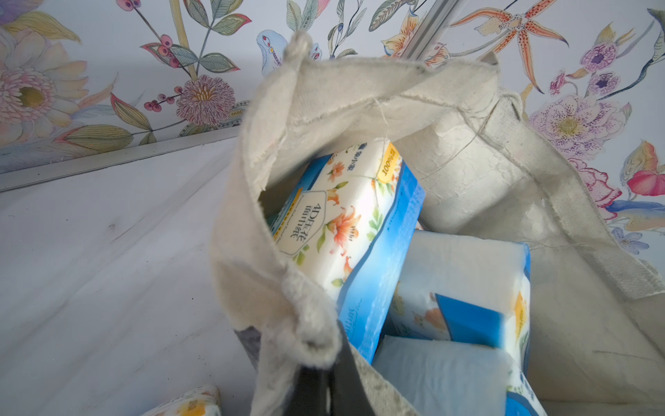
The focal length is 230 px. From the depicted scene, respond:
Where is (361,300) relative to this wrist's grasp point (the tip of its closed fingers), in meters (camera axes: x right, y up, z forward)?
(0.018, -0.001, 0.038)

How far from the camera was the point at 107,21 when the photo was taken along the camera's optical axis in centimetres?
22.7

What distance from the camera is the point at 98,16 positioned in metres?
0.221

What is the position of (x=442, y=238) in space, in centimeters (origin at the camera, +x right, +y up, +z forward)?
(9.5, -2.8, 19.7)

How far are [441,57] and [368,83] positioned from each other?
54.7 cm

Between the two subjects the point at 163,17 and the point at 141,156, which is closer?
the point at 163,17

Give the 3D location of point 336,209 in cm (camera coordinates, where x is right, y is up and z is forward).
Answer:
(0.4, -0.3, 13.6)

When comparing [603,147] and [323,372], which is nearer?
[323,372]

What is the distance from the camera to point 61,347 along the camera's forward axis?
21.6cm

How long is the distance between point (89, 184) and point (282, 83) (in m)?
0.337

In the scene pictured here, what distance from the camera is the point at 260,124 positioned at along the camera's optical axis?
8.6 centimetres

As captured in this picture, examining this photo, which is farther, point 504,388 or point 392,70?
point 504,388

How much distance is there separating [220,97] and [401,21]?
39.0 centimetres

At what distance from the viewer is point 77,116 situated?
0.885 ft

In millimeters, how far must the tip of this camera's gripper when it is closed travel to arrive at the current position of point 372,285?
51

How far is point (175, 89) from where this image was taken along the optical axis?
1.039ft

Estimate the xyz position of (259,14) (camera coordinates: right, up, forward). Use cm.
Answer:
(-9.3, 23.4, 30.9)

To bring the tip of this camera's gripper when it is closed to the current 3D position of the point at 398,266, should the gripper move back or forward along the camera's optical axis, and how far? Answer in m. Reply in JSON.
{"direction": "forward", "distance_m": 0.060}

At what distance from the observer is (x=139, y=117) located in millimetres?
314

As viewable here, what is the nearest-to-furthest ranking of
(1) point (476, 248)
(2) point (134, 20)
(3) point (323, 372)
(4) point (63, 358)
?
(3) point (323, 372)
(1) point (476, 248)
(4) point (63, 358)
(2) point (134, 20)

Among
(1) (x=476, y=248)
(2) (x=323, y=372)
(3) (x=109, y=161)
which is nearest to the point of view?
(2) (x=323, y=372)

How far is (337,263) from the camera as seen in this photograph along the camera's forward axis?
12.5cm

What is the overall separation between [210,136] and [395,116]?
1.111 feet

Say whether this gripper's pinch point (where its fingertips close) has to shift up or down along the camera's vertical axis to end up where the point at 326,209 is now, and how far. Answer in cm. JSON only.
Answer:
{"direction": "up", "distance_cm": 4.7}

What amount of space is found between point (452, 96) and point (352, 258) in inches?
4.71

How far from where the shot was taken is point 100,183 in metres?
0.287

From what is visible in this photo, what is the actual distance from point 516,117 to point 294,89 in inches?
7.32
